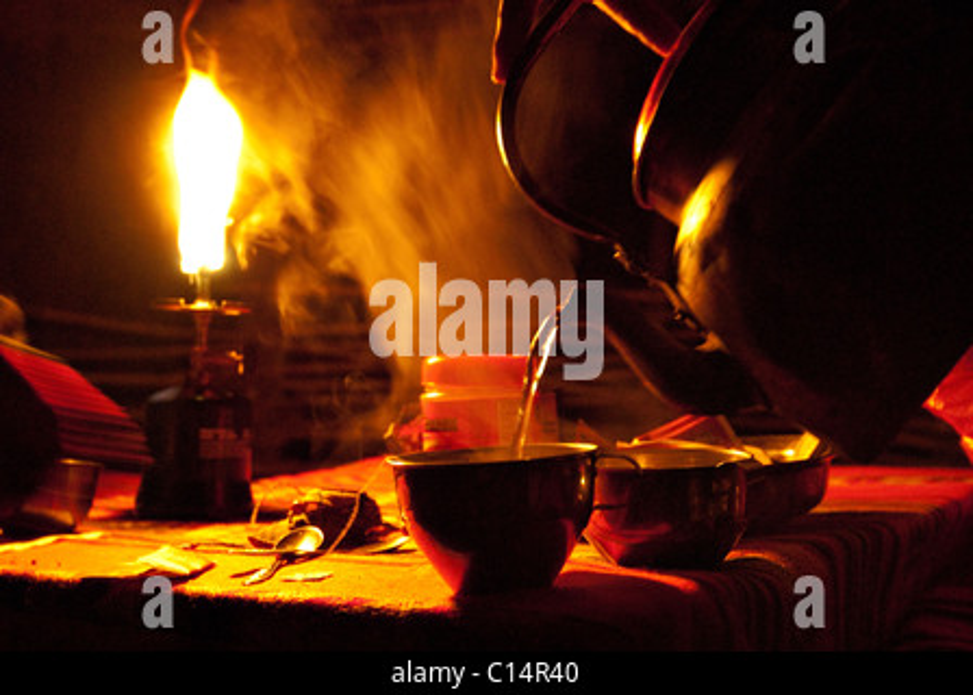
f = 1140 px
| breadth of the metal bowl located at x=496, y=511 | 9.5 centimeters. |
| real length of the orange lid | 7.7 centimeters. |
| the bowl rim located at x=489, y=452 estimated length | 12.0 centimeters. |
